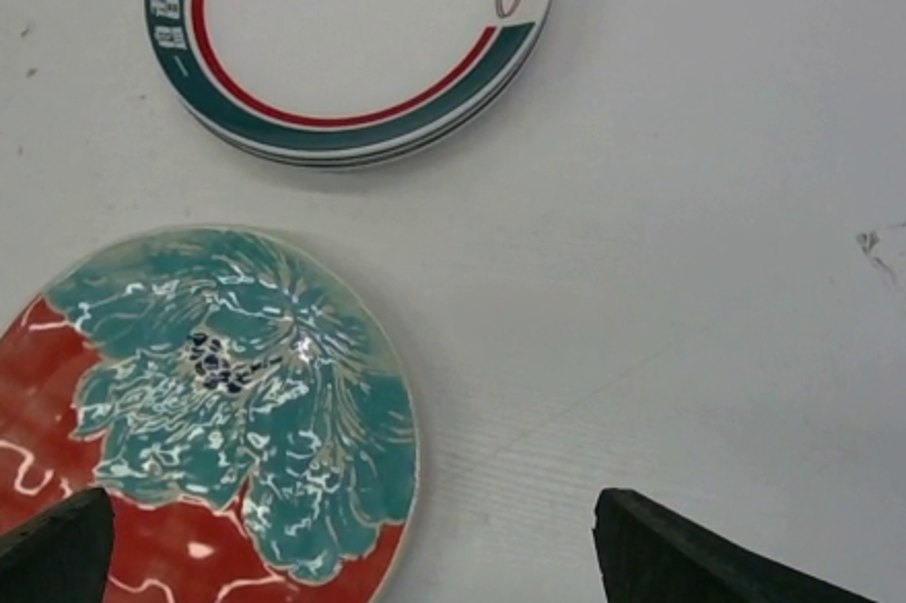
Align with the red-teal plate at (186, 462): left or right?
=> Left.
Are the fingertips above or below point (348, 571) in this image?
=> Above.
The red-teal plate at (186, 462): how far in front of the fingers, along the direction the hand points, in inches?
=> 5.4 inches.
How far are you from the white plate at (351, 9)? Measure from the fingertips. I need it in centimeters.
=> 32.3 centimeters.
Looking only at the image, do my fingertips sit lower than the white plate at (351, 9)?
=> Yes.
